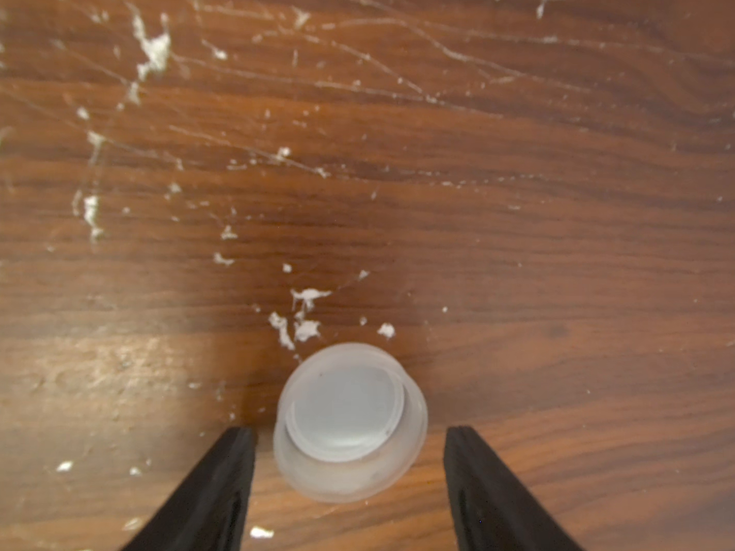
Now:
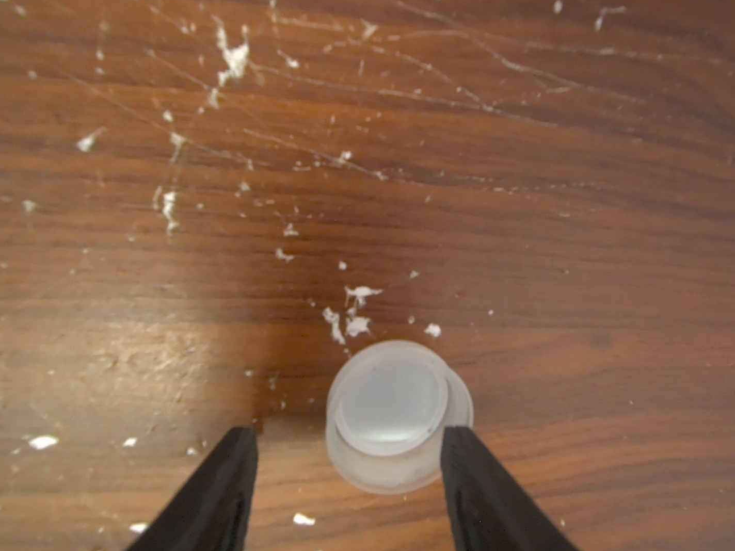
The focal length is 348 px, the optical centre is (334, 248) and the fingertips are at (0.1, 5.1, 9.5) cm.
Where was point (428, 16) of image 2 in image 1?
[363, 3]
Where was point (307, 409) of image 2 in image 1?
[257, 419]
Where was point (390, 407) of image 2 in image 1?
[346, 412]
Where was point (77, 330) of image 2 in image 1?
out of view
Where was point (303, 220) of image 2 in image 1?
[242, 221]
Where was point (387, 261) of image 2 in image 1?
[335, 262]
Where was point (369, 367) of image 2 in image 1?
[319, 372]
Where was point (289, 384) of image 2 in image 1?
[237, 394]
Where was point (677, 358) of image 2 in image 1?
[631, 345]
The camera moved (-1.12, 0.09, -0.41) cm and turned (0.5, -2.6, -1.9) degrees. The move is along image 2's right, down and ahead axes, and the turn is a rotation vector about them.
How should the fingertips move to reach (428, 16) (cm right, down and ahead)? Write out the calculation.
In image 1: (363, 3)
Lens distortion: small
Corrected for the turn = (363, 3) rotated by (-0.5, 2.6, 1.9) degrees = (387, 8)
Parallax in x = 387 - 428 = -41 px
Pixels from centre = 387 - 334 = 53 px
Depth = (focal length × move right - pixels from centre × move ahead) / parallax = (348 × (-1.12) - 53 × (-0.41)) / (-41) = (-389.76 - (-21.73)) / (-41) = -368.03 / (-41) = 9.0 cm
Right of the camera ≈ 2.4 cm
Down from the camera ≈ -5.6 cm
Offset = (right, down, depth) - fingertips = (2.4, -5.6, 9.0) - (0.1, 5.1, 9.5) = (2.3, -10.7, -0.5) cm
Is that point where the fingertips would close? no
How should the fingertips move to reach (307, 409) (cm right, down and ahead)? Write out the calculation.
In image 1: (257, 419)
Lens distortion: small
Corrected for the turn = (257, 419) rotated by (-0.5, 2.6, 1.9) degrees = (267, 419)
Parallax in x = 267 - 307 = -40 px
Pixels from centre = 267 - 334 = -67 px
Depth = (focal length × move right - pixels from centre × move ahead) / parallax = (348 × (-1.12) - (-67) × (-0.41)) / (-40) = (-389.76 - 27.47) / (-40) = -417.23 / (-40) = 10.4 cm
Right of the camera ≈ -0.8 cm
Down from the camera ≈ 4.5 cm
Offset = (right, down, depth) - fingertips = (-0.8, 4.5, 10.4) - (0.1, 5.1, 9.5) = (-0.9, -0.6, 0.9) cm
Is that point where the fingertips would close? maybe
